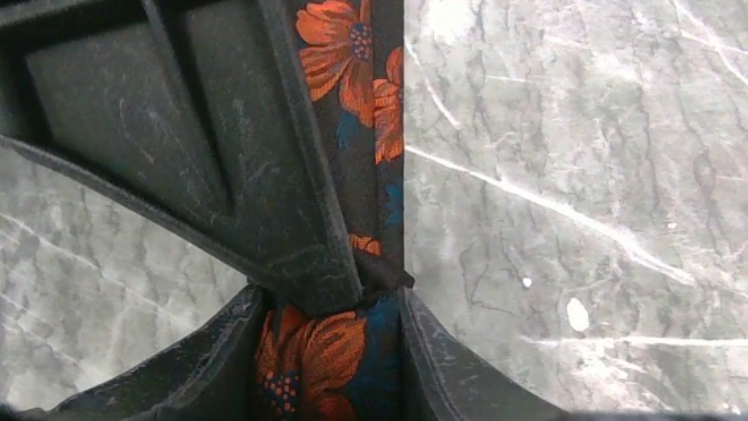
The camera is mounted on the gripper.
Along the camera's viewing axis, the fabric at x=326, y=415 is 0.116 m out.
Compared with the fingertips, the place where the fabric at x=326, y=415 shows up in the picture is lower.
